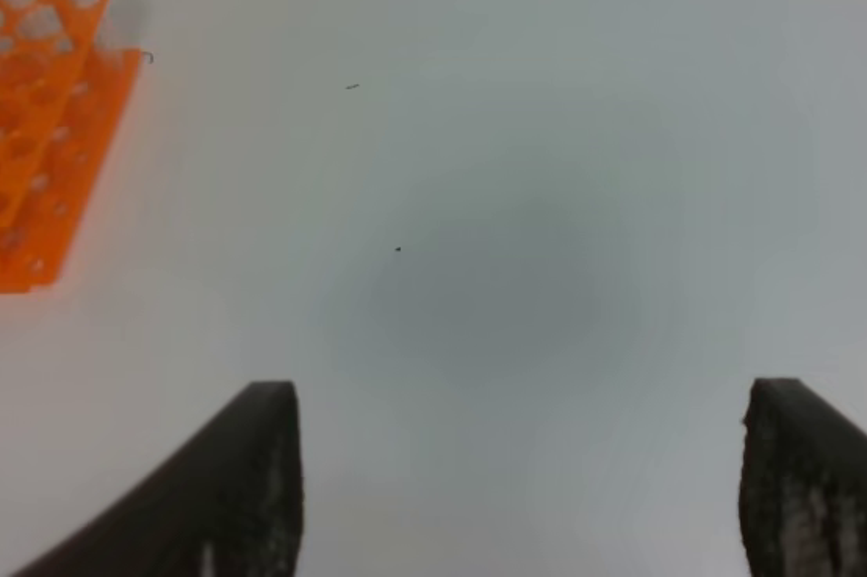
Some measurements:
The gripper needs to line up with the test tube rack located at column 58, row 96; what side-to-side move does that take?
21.2 cm left
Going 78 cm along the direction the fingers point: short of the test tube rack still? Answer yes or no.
no
